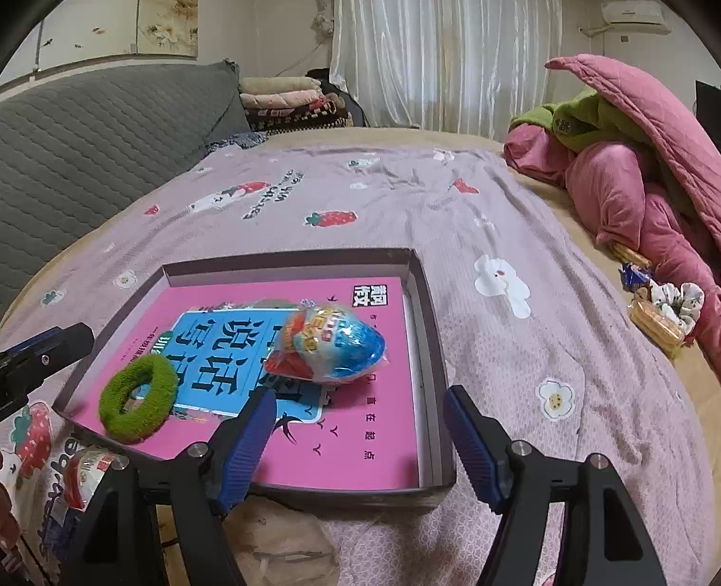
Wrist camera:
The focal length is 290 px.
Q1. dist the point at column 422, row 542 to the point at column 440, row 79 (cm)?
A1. ~283.4 centimeters

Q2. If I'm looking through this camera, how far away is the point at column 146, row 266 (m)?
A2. ~0.336 meters

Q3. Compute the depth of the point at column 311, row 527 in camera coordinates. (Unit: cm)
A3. ~10.1 centimeters

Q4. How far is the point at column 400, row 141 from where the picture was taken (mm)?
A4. ~981 millimeters

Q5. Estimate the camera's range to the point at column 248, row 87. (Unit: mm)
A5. ~1393 millimeters

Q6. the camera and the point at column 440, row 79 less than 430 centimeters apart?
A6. yes

